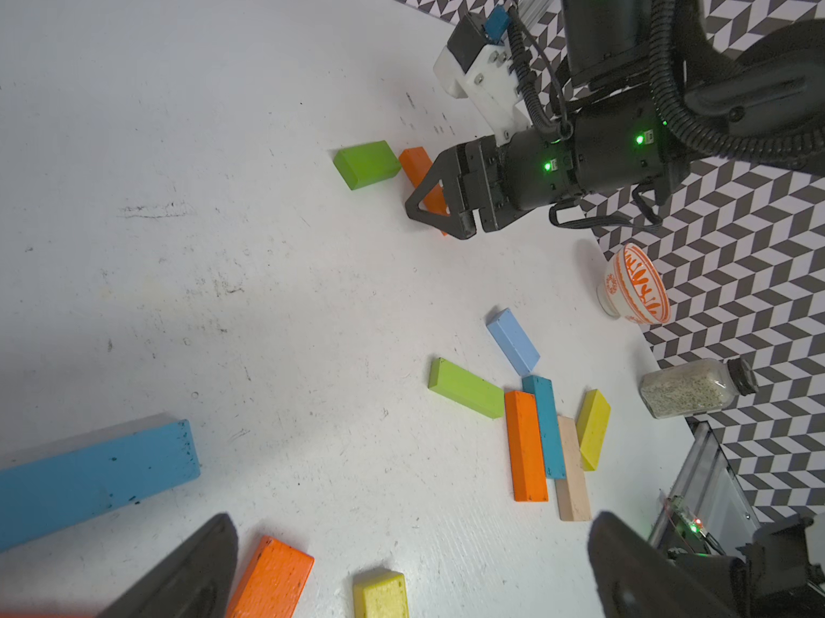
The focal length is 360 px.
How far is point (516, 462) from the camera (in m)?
0.32
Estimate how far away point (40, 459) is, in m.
0.16
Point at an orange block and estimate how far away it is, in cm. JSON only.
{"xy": [269, 580], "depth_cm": 18.2}
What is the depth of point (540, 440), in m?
0.34
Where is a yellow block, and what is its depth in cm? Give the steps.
Pixel: (381, 593)
Edges: (352, 593), (407, 593)
Apparent span = 407 - 352 = 55 px
Actual span: about 3.2 cm
Distance from the camera = focal length * actual span / apparent span = 360 * 3.2 / 55 = 20.9 cm
